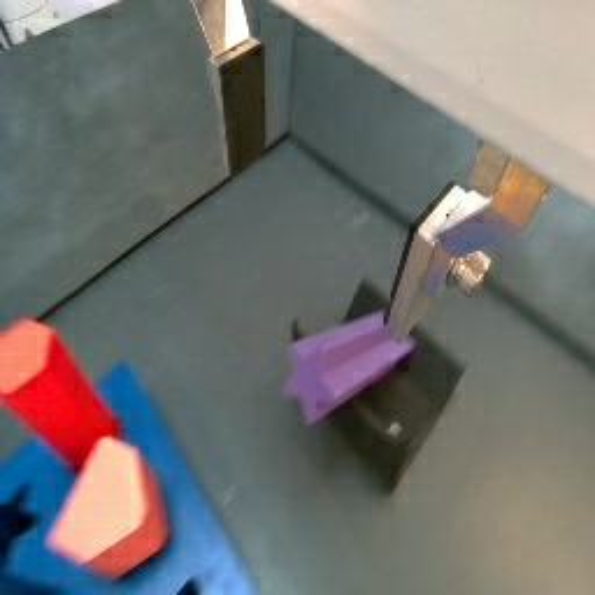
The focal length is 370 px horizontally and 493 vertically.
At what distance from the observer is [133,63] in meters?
0.463

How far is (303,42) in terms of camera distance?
0.565m

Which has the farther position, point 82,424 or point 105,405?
point 105,405

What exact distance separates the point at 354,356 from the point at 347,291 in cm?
15.4

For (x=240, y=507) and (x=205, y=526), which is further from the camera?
(x=240, y=507)

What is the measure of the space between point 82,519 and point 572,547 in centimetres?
36.2

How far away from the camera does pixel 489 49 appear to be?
61 mm

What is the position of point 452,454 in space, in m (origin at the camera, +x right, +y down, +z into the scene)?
(0.147, 0.106, 0.330)

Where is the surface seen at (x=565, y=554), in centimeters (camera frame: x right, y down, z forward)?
(21.9, 15.2, 28.7)

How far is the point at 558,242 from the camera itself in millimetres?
384

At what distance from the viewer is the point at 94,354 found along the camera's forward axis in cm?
39.7

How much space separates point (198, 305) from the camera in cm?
42.5

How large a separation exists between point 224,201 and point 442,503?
0.384 metres

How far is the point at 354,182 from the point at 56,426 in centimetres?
41.6

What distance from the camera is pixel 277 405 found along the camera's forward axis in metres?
0.360

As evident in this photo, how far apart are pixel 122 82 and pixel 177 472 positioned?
376 mm

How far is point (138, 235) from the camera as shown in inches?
18.47

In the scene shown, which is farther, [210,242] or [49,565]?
[210,242]

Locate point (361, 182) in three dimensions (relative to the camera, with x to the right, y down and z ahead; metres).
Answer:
(0.100, -0.124, 0.511)

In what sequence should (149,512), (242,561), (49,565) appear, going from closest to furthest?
1. (149,512)
2. (49,565)
3. (242,561)

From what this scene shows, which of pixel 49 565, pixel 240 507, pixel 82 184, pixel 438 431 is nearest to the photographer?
pixel 49 565

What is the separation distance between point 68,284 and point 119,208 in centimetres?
9.2

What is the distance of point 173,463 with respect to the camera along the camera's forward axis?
0.284 m
